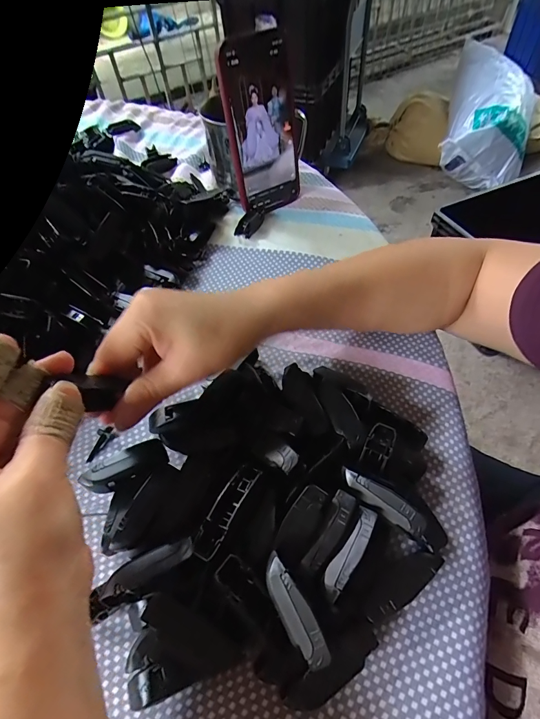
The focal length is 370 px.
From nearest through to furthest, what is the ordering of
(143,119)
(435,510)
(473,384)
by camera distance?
(435,510) < (143,119) < (473,384)

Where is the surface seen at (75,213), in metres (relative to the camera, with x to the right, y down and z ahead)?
(-0.185, -0.139, 0.351)

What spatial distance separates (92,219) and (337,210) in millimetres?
269

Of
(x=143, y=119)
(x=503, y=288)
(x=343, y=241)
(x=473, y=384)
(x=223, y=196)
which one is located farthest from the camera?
(x=473, y=384)

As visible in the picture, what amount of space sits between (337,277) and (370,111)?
8.260ft

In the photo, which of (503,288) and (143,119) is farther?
(143,119)

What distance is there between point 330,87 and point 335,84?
3.6 cm

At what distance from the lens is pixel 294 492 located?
0.23 metres

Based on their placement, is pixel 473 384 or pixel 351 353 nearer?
pixel 351 353

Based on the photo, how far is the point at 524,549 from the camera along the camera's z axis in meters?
0.25

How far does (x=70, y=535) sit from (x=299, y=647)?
0.397 feet

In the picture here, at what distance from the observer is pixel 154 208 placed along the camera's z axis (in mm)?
384

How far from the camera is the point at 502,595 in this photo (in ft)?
0.83

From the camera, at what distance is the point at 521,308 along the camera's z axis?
0.25m

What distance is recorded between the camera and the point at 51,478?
156mm

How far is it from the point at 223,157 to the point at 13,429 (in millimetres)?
384

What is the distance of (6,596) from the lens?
0.13 m

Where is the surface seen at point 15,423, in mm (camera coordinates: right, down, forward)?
(-123, 31, 179)

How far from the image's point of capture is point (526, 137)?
182.4cm

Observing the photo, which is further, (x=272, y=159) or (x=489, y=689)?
(x=272, y=159)

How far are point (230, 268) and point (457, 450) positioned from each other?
27.0cm

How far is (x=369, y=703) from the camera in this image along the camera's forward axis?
0.19 m

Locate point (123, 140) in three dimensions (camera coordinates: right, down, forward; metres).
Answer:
(-0.221, -0.329, 0.554)
